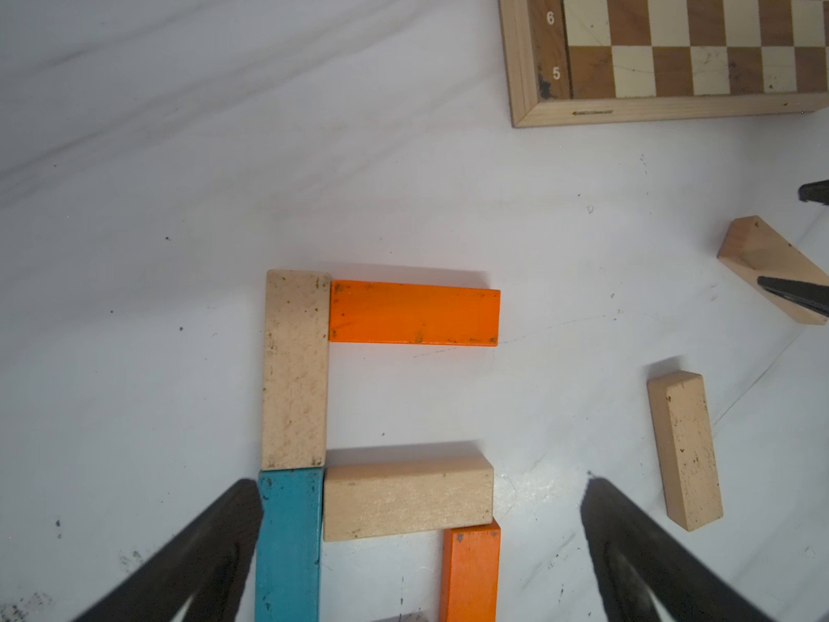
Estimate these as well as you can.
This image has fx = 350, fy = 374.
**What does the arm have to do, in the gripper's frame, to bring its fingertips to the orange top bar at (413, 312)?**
Estimate: 5mm to the left, 3mm up and 95mm forward.

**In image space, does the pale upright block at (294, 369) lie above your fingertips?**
Yes.

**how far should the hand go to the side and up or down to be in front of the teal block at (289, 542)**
That's 64mm to the left and 84mm down.

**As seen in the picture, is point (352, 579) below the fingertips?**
Yes.

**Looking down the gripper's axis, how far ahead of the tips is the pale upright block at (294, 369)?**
Around 73mm forward.

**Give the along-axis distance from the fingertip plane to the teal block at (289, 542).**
Roughly 38mm.

